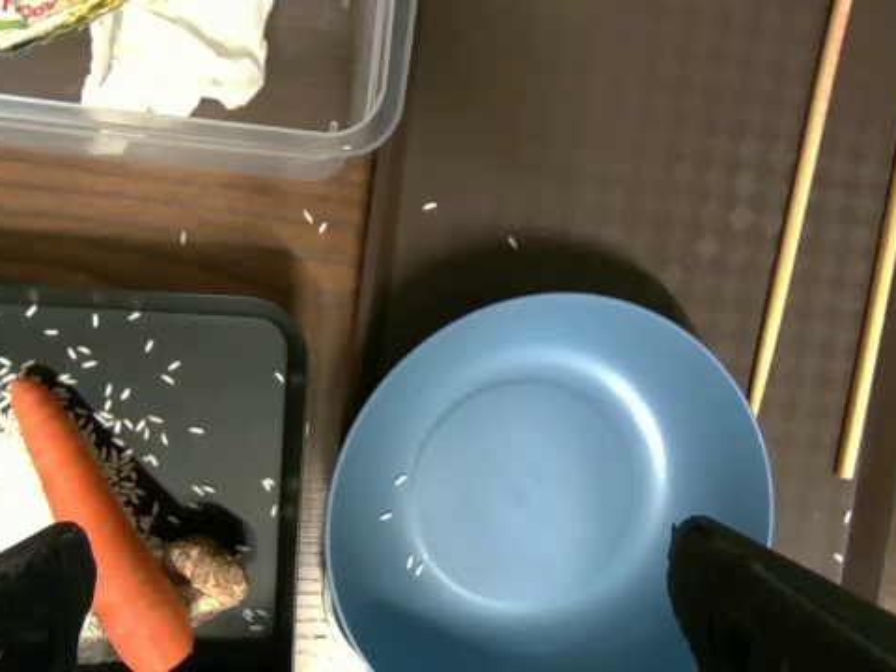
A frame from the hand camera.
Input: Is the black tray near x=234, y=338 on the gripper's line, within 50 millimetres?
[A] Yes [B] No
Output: B
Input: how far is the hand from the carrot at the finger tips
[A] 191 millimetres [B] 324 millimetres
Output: A
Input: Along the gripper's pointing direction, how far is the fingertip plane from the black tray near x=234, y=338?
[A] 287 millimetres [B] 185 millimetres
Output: B
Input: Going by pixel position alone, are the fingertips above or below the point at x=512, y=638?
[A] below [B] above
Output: B
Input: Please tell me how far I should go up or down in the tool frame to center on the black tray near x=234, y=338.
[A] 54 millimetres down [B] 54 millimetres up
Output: A
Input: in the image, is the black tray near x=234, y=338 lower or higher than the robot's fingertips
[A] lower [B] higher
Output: B
